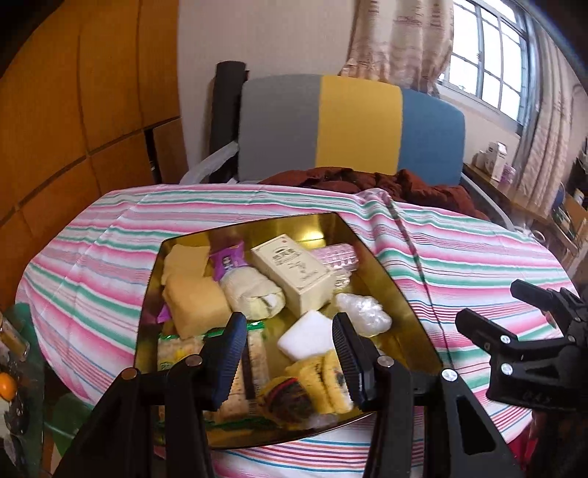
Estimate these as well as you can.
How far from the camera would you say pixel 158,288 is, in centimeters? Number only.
25.1
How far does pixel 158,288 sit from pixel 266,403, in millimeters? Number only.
201
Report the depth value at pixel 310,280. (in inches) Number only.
9.3
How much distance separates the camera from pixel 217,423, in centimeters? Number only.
15.0
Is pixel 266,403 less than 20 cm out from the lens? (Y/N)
Y
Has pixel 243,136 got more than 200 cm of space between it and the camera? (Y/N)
N
